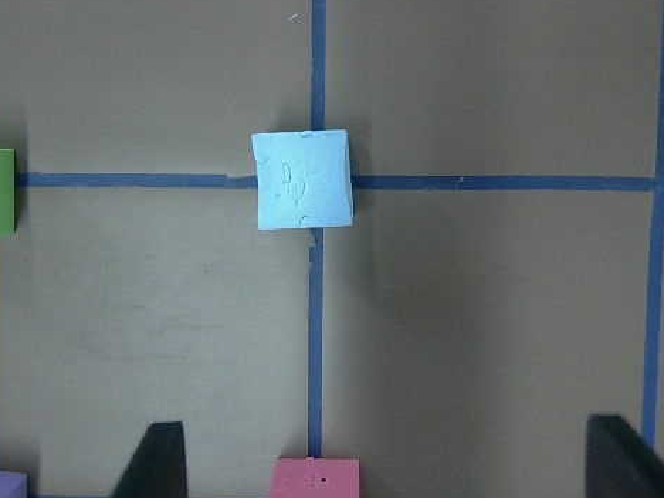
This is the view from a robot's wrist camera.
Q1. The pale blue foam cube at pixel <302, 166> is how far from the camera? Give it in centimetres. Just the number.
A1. 40.1

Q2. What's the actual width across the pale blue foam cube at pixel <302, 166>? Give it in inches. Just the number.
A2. 2.2

